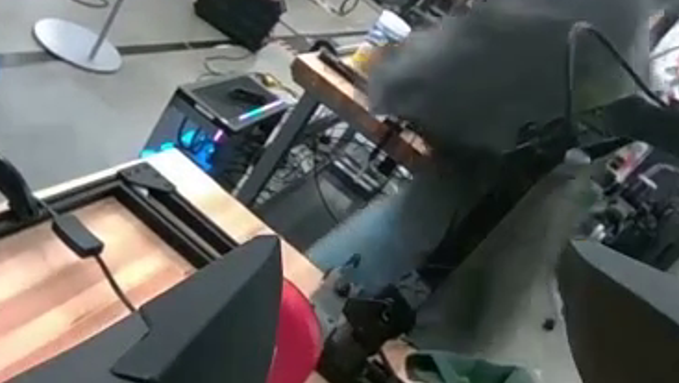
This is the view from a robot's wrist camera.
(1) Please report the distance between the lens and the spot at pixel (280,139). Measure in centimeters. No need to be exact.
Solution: ~197 cm
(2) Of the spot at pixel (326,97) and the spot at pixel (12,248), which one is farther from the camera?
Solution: The spot at pixel (326,97)
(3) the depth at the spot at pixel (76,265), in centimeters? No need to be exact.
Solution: ~67 cm
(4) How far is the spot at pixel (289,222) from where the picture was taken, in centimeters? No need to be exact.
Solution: ~225 cm
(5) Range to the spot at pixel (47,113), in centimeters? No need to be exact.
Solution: ~233 cm
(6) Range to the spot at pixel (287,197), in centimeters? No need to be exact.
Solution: ~238 cm
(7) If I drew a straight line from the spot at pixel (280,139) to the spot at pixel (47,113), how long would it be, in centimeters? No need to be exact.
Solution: ~100 cm
